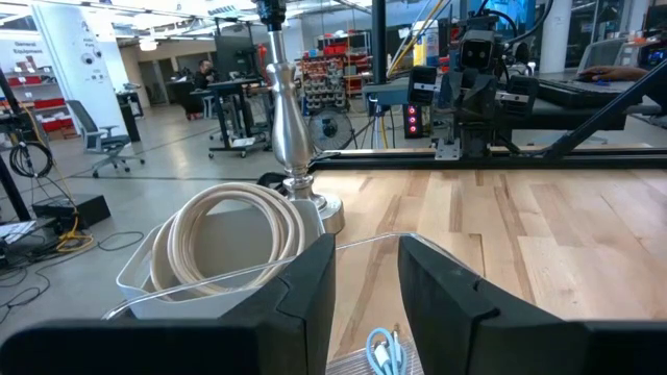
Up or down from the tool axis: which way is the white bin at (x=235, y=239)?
down
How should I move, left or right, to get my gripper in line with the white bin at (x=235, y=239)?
left
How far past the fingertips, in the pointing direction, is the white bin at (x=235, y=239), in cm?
24.9 cm
